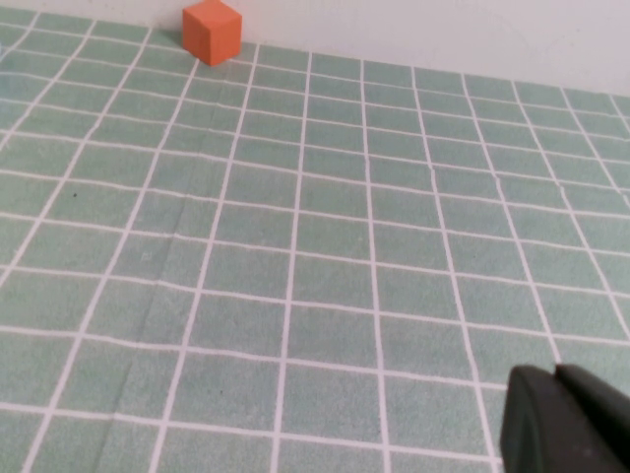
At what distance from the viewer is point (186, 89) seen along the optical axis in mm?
476

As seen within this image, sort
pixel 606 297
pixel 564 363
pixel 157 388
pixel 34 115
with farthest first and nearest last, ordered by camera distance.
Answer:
pixel 34 115
pixel 606 297
pixel 564 363
pixel 157 388

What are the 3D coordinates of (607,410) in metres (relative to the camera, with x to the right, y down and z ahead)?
(0.047, 0.026, 0.093)

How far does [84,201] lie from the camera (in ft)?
1.17

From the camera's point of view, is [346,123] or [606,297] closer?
[606,297]

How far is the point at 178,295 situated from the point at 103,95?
0.21 metres

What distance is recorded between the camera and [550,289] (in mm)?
369

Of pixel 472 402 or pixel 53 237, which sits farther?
pixel 53 237

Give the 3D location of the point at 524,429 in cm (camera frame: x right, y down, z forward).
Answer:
(3.5, 3.0, 9.8)

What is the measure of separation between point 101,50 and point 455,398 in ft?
1.31

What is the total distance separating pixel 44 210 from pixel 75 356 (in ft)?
0.36

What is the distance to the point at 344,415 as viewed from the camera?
0.28m

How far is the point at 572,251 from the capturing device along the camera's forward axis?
0.40 meters

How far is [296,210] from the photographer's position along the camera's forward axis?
15.10 inches

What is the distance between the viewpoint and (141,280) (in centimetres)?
31.5

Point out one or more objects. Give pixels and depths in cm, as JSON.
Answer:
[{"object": "orange block", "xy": [214, 30], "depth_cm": 49.8}]

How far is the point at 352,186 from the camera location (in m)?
0.41

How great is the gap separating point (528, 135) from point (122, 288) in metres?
0.37
